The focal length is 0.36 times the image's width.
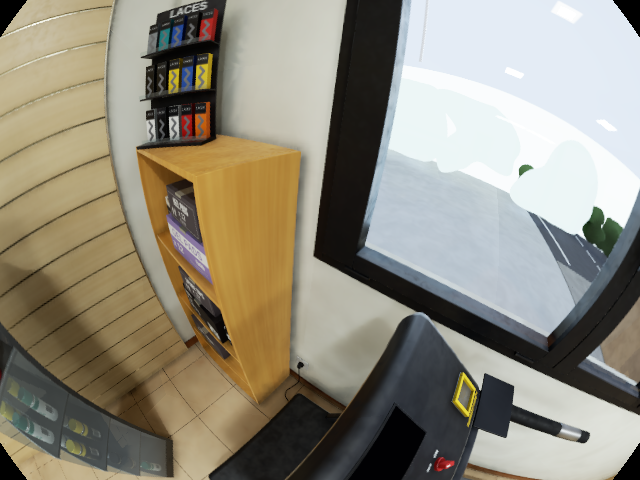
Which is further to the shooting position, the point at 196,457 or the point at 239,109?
the point at 196,457

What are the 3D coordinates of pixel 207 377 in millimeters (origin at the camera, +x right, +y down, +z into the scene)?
(-761, 931, 1219)

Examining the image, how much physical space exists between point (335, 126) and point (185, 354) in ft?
5.613

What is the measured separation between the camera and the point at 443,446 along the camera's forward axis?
22.8 centimetres

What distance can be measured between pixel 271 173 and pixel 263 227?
14.3cm

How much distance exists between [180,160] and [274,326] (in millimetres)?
697

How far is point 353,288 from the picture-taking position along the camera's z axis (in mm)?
693

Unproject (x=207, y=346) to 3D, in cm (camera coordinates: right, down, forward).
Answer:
(-82.1, 77.7, 140.1)

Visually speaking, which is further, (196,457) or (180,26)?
(196,457)

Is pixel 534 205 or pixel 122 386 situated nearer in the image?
pixel 122 386

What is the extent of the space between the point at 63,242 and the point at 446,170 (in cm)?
769.6

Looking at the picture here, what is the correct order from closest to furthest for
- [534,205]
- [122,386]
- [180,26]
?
[180,26]
[122,386]
[534,205]

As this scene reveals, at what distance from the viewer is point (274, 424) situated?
2.822 feet

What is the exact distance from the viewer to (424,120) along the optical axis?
606.7cm

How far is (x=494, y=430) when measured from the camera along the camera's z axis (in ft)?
0.848

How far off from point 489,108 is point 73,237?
7.811 meters

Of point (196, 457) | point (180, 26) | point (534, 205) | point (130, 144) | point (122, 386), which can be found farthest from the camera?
point (534, 205)

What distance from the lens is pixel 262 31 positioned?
1.567 ft

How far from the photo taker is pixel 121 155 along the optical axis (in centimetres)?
63.2

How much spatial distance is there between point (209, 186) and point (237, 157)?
12.0 centimetres

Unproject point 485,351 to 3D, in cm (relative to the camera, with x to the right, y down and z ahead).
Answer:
(47.7, 32.2, 48.1)

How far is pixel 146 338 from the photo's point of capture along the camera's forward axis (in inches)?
39.76

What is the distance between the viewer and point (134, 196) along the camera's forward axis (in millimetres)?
758
